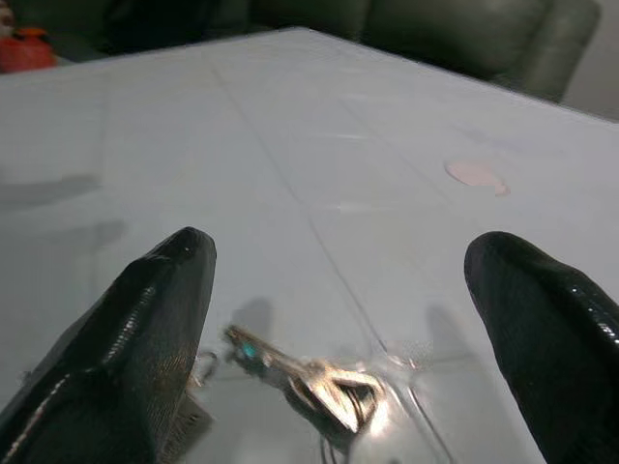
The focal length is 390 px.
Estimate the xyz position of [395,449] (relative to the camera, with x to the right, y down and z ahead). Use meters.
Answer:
(0.026, 0.068, 0.119)

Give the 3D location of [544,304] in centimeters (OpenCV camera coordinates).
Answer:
(4.3, 1.5, 7.2)

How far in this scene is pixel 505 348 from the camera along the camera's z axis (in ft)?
0.276

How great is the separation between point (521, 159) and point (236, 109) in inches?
10.22

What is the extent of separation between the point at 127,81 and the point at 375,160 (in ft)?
0.747

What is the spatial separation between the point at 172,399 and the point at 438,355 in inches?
4.41

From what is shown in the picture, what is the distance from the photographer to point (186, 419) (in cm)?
11.8

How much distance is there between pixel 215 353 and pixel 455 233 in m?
0.155

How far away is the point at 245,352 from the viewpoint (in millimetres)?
140

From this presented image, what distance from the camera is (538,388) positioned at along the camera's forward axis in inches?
2.86

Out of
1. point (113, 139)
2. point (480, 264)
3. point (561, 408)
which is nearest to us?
point (561, 408)

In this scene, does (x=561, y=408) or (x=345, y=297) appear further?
(x=345, y=297)

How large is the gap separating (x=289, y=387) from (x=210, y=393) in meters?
0.026

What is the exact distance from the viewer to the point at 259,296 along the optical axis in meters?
0.163

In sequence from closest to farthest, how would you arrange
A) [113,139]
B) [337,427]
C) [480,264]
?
[480,264], [337,427], [113,139]

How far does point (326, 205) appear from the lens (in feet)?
0.758

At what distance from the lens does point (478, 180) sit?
0.299 metres

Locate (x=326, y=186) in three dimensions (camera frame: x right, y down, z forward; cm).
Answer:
(1.1, -2.5, 25.0)

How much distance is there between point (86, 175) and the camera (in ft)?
0.704

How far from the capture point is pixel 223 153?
26.4cm

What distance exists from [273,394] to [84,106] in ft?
0.850

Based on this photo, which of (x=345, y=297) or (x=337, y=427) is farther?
(x=345, y=297)

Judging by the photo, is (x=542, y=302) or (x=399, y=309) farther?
(x=399, y=309)
